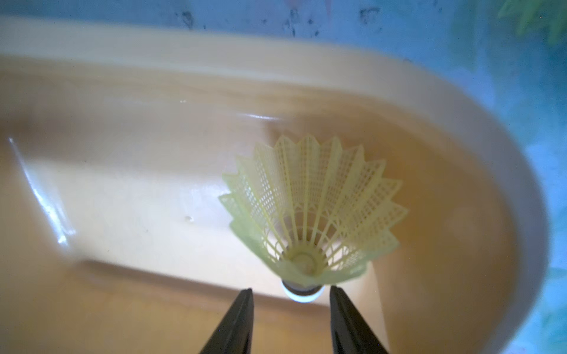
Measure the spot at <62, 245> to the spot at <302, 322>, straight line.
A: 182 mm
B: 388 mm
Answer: A
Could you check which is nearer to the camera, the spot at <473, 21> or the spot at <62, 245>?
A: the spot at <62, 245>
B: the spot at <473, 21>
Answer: B
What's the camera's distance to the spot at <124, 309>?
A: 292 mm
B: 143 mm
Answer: B
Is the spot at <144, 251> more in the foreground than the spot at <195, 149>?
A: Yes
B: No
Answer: B
